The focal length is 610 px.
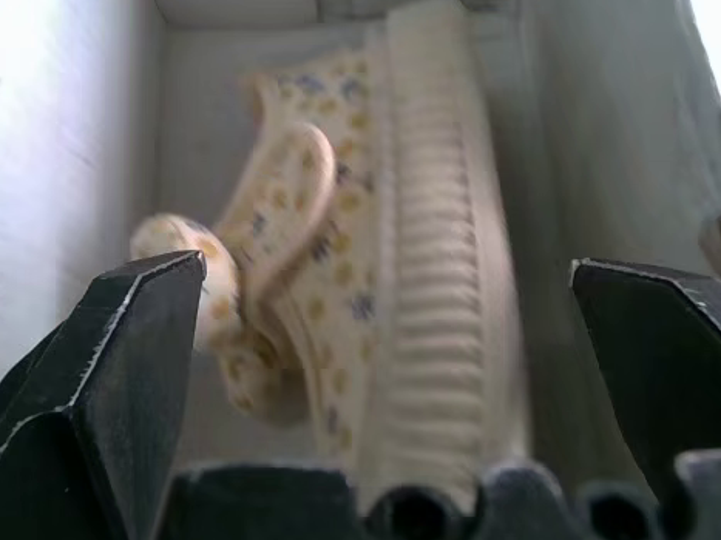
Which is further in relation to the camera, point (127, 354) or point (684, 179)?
point (684, 179)

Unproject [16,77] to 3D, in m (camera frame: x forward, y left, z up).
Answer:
(0.123, 0.072, 0.040)

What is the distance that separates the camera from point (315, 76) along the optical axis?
16.7 cm

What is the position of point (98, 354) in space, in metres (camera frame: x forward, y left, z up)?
(0.065, 0.028, -0.009)

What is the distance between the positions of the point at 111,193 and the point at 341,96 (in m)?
0.07

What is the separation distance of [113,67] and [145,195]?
0.04 meters

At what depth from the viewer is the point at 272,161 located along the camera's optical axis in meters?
0.15

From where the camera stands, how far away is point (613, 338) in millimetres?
89

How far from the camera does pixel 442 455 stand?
10.9 cm

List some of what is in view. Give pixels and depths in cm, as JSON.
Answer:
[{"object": "sneaker", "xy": [368, 293], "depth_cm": 12.8}]

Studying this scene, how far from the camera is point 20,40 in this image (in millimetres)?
125

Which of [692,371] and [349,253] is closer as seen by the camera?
[692,371]

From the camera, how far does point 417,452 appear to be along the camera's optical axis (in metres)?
0.11

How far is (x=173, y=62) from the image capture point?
0.675 ft

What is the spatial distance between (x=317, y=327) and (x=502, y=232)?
1.76 inches

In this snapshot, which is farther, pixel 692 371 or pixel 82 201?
pixel 82 201

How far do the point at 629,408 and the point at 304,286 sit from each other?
2.96 inches

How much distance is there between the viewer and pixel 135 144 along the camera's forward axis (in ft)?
0.60
